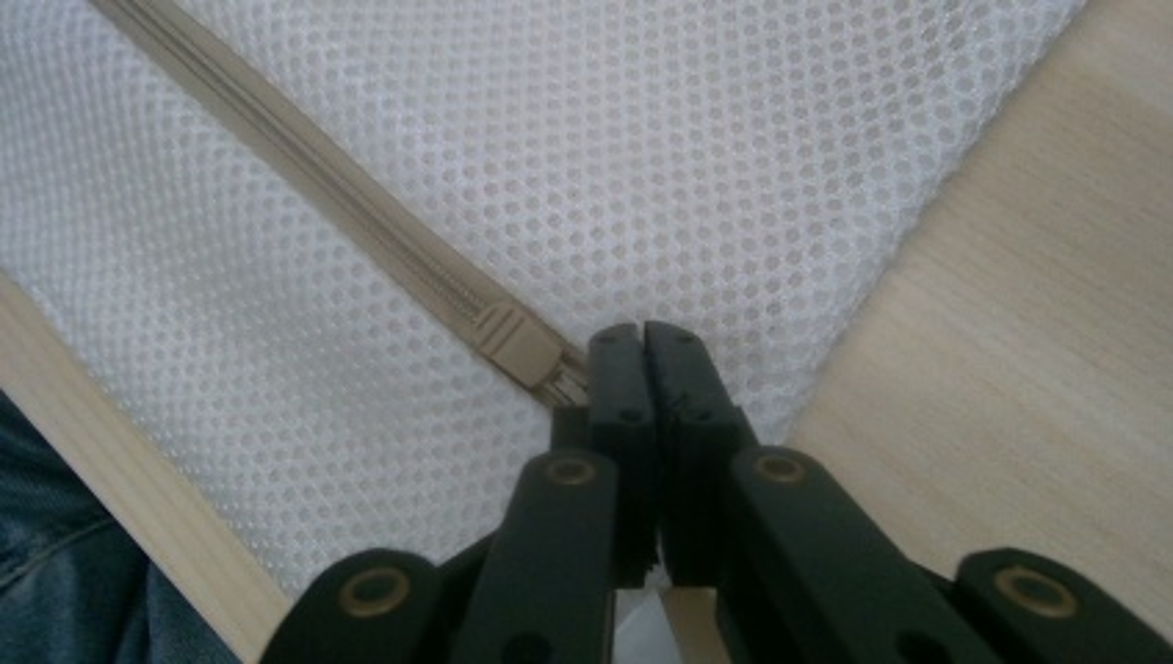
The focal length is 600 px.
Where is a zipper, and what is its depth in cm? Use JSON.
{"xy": [510, 338], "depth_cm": 10.4}
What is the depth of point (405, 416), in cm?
10.9
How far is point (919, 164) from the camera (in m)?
0.114
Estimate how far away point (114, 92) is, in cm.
14.1
